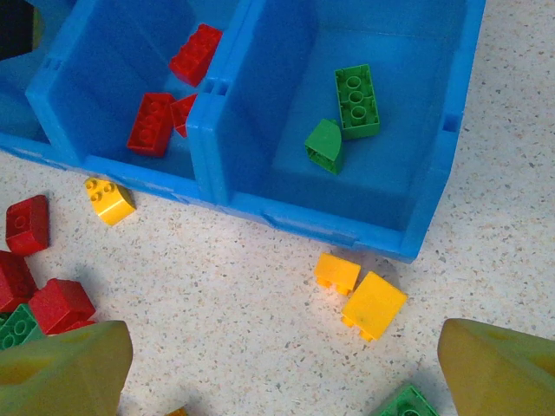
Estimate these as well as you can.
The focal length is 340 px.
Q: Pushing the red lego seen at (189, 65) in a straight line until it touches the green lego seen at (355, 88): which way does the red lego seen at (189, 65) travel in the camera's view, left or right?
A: Right
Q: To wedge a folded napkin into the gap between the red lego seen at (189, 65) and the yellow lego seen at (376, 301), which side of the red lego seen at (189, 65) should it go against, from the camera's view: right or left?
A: Right
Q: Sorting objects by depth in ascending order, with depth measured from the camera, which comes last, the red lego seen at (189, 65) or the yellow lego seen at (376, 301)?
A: The red lego
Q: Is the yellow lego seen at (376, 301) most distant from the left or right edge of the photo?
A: Left
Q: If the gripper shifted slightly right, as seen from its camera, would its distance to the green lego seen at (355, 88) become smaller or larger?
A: Smaller
